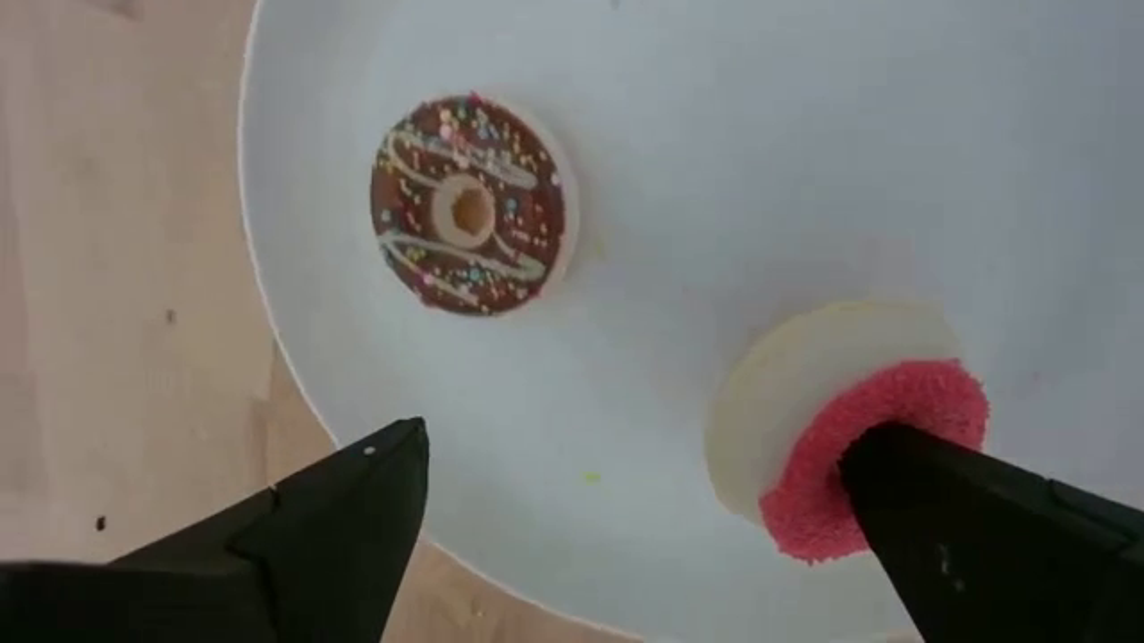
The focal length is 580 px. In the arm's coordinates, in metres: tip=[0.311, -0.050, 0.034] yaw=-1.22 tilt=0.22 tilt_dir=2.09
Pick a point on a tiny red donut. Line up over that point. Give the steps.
Tiny red donut: pixel (808, 495)
Going straight down, the gripper lands at: (649, 353)
Offset right in the picture ≈ 0.032 m
Offset up in the picture ≈ -0.005 m
Picture right, in the arm's axes = (cos(yaw), sin(yaw)) = (cos(-1.22), sin(-1.22)) = (0.344, -0.939)
Picture up, in the arm's axes = (-sin(yaw), cos(yaw)) = (0.939, 0.344)
Move = offset right · picture right + offset up · picture up = 0.032 · (0.344, -0.939) + (-0.005) · (0.939, 0.344) = (0.006, -0.032) m
New position = tip + move = (0.311, -0.050) + (0.006, -0.032) = (0.317, -0.082) m
Distance to move = √(0.006² + (-0.032)²) = 0.033 m
Lined up before moving (within 0.02 m)? 0.033 ≥ 0.02, so no
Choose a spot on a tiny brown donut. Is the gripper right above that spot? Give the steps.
Tiny brown donut: pixel (469, 204)
Going straight down, the gripper lands at: (649, 353)
Offset right in the picture ≈ -0.038 m
Offset up in the picture ≈ 0.037 m
Picture right, in the arm's axes = (cos(yaw), sin(yaw)) = (cos(-1.22), sin(-1.22)) = (0.344, -0.939)
Picture up, in the arm's axes = (-sin(yaw), cos(yaw)) = (0.939, 0.344)
Move = offset right · picture right + offset up · picture up = -0.038 · (0.344, -0.939) + 0.037 · (0.939, 0.344) = (0.022, 0.048) m
New position = tip + move = (0.311, -0.050) + (0.022, 0.048) = (0.333, -0.002) m
Distance to move = √(0.022² + 0.048²) = 0.053 m
Lined up (within 0.02 m)? 0.053 ≥ 0.02, so no
